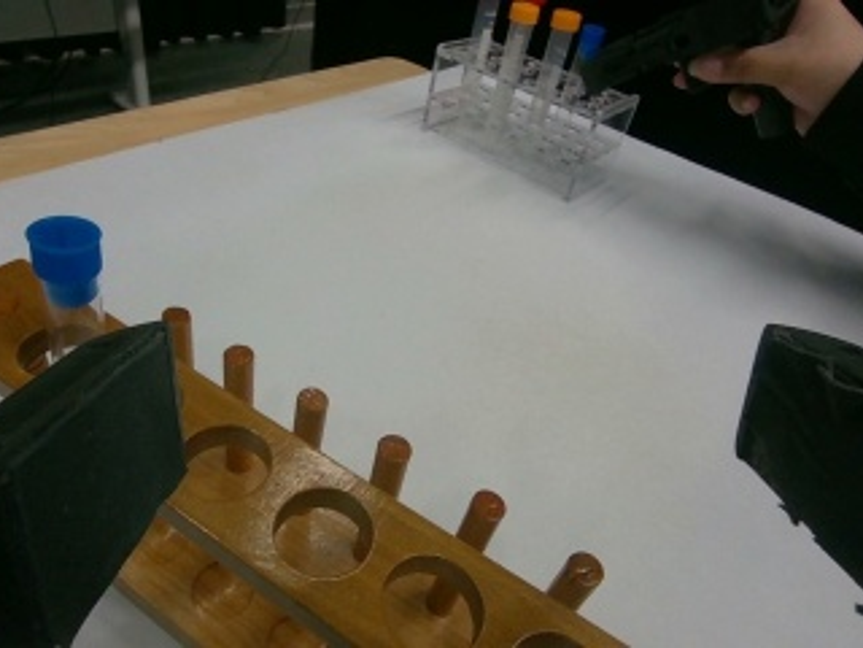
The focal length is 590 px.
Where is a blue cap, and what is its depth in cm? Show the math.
Location: (66, 236)
Endpoints: (64, 217), (64, 306)
Apparent size = 306 - 217 = 89 px
Physical size: about 2.2 cm
Distance from the camera = focal length * physical size / apparent size = 590 * 2.2 / 89 = 14.6 cm
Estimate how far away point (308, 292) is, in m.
0.33
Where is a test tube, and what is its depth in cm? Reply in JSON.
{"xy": [540, 101], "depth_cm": 48.4}
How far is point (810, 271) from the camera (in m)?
0.45
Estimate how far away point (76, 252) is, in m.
0.14
